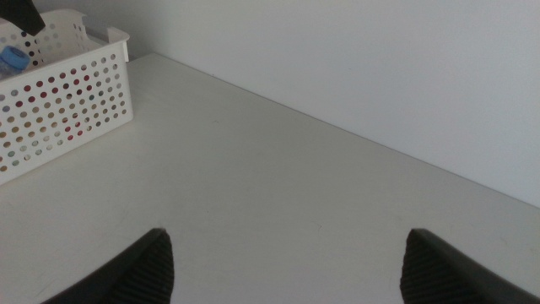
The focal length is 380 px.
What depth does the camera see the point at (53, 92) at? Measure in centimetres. About 50.0cm
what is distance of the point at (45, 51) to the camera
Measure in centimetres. About 63.6cm
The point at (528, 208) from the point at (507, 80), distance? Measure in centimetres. About 18.0cm
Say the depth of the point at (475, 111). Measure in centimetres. About 50.3cm
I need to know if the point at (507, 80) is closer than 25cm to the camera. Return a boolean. False
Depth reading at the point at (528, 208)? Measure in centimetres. About 51.2cm
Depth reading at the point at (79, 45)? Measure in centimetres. About 66.5cm
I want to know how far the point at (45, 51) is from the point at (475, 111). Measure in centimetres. About 66.3cm
